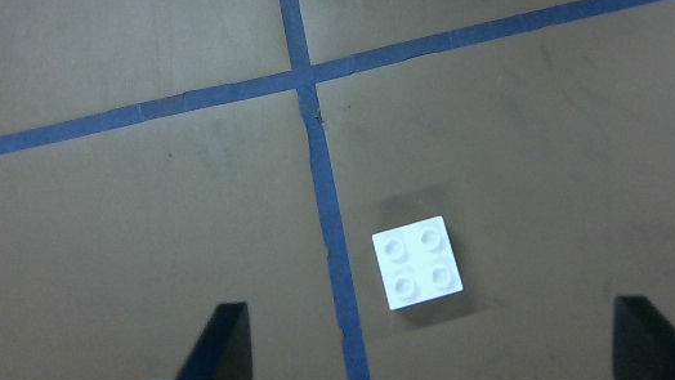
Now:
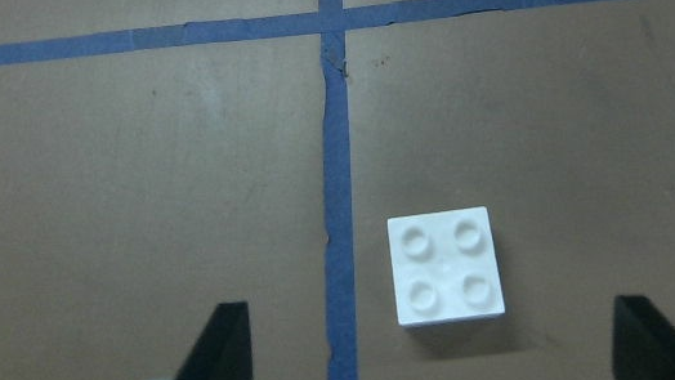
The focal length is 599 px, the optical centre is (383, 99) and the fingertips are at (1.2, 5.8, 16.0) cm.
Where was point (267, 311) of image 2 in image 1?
[289, 312]
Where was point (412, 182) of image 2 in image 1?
[385, 200]
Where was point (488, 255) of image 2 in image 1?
[447, 251]
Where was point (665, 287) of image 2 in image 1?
[573, 251]
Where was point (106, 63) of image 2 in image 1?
[124, 135]
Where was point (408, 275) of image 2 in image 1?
[393, 274]
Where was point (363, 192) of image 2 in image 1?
[349, 213]
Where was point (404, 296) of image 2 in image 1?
[391, 290]
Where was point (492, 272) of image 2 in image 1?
[451, 262]
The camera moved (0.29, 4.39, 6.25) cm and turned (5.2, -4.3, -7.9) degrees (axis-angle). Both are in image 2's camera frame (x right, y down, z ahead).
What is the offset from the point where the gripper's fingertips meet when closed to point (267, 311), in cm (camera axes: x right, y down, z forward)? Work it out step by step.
Same point in image 1: (289, 312)
Lens distortion: small
With the camera's turn undone = (289, 312) rotated by (-5.2, 4.3, 7.9) degrees = (299, 360)
Parallax in y = 360 − 311 = 49 px
Pixels from centre = 360 − 99 = 261 px
Depth = (focal length × move down − pixels from centre × move ahead) / parallax = (599 × 4.39 − 261 × 6.25) / 49 = (2629.61 − 1631.25) / 49 = 998.36 / 49 = 20.4 cm
Right of the camera = (x − centre x) × depth / focal length = (267 − 383) × 20.4 / 599 = -4.0 cm
Down from the camera = (y − centre y) × depth / focal length = (311 − 99) × 20.4 / 599 = 7.2 cm
From the fingertips = (right, down, depth) − fingertips = (-4.0, 7.2, 20.4) − (1.2, 5.8, 16.0) = (-5.2, 1.4, 4.4) cm
Is that point where the fingertips would close? no
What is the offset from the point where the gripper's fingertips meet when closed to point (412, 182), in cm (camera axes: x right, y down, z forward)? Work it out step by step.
Same point in image 1: (385, 200)
Lens distortion: small
With the camera's turn undone = (385, 200) rotated by (-5.2, 4.3, 7.9) degrees = (412, 260)
Parallax in y = 260 − 182 = 78 px
Pixels from centre = 260 − 99 = 161 px
Depth = (focal length × move down − pixels from centre × move ahead) / parallax = (599 × 4.39 − 161 × 6.25) / 78 = (2629.61 − 1006.25) / 78 = 1623.36 / 78 = 20.8 cm
Right of the camera = (x − centre x) × depth / focal length = (412 − 383) × 20.8 / 599 = 1.0 cm
Down from the camera = (y − centre y) × depth / focal length = (182 − 99) × 20.8 / 599 = 2.9 cm
From the fingertips = (right, down, depth) − fingertips = (1.0, 2.9, 20.8) − (1.2, 5.8, 16.0) = (-0.2, -2.9, 4.8) cm
Is that point where the fingertips would close? no
